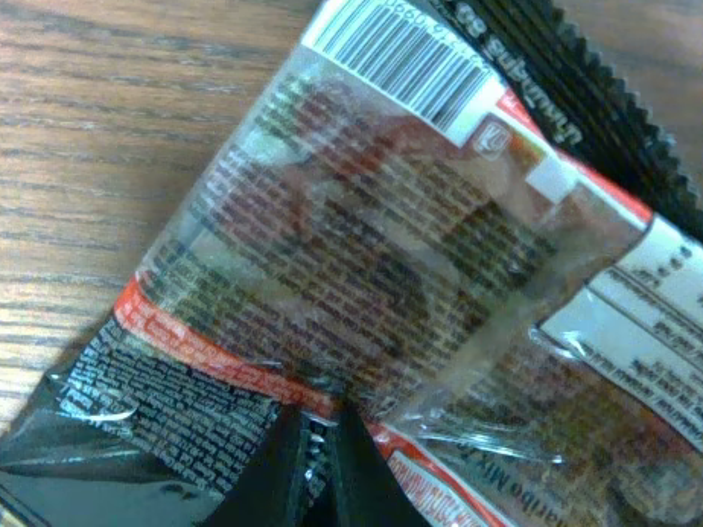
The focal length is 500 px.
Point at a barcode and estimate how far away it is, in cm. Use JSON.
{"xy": [375, 37], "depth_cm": 7.7}
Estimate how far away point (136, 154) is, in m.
0.102
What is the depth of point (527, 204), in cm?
8.1
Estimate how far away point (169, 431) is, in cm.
9.0
